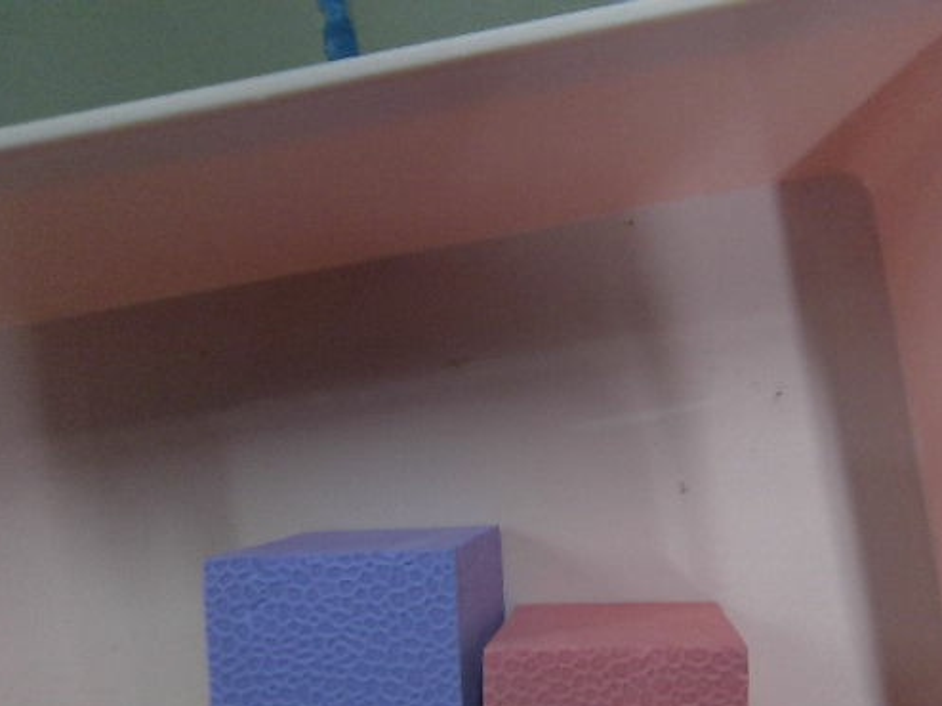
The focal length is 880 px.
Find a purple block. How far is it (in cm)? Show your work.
Pixel: (349, 638)
Endpoints: (212, 677), (479, 668)
Size in the image = sqrt((479 - 212)**2 + (677 - 668)**2) = 267 px
True size ~ 6.2 cm
Distance = focal length * true size / size in the image = 880 * 6.2 / 267 = 20.4 cm
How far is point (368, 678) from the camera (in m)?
0.205
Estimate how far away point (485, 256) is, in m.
0.268
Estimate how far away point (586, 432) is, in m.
0.266
